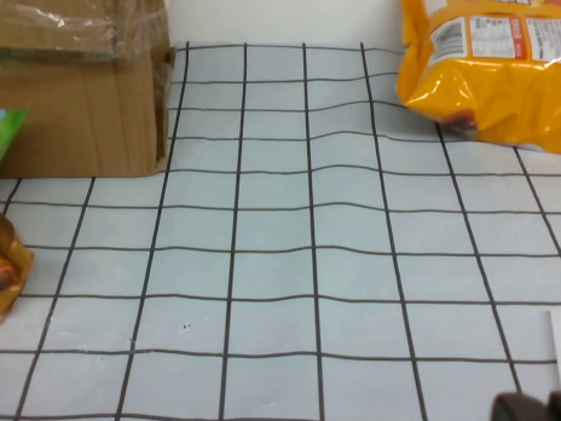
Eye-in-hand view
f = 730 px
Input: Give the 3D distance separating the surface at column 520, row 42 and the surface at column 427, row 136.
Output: Roughly 88 mm in a straight line.
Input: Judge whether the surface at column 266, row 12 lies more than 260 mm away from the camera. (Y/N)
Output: Y
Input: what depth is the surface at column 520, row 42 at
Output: Approximately 490 mm.
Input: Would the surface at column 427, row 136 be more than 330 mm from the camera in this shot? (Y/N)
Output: Y
